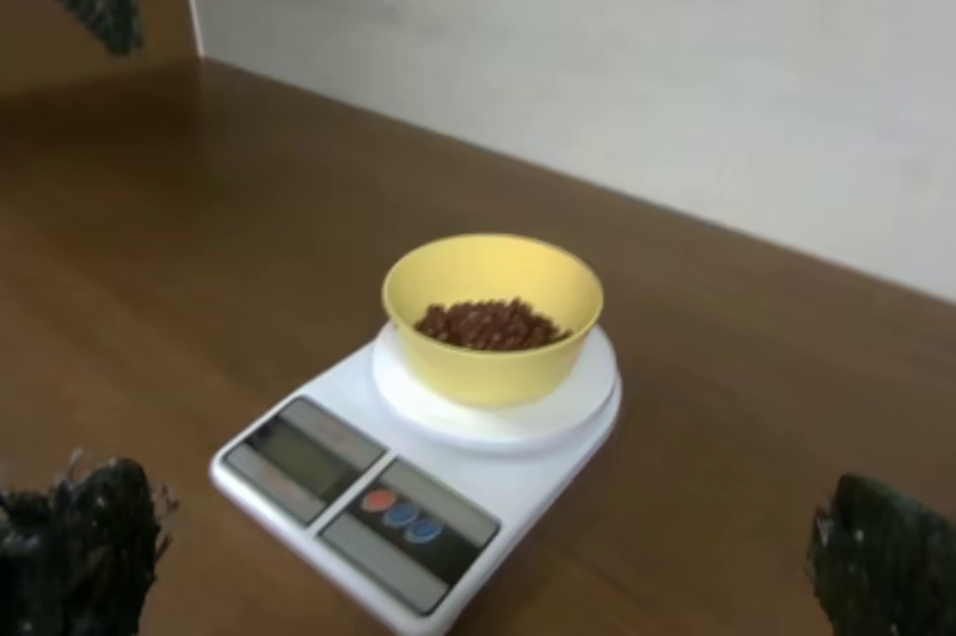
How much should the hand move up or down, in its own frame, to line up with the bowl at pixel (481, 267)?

Go 124 mm down.

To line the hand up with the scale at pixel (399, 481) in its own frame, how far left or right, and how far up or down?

Shift 49 mm left and 179 mm down.

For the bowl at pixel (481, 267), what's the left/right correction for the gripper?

That's 11 mm left.

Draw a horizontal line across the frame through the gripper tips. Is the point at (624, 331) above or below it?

In the frame, the point at (624, 331) is above the gripper tips.

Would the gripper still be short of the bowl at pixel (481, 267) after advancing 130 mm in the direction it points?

yes

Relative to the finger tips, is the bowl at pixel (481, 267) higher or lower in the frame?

The bowl at pixel (481, 267) is higher in the frame.

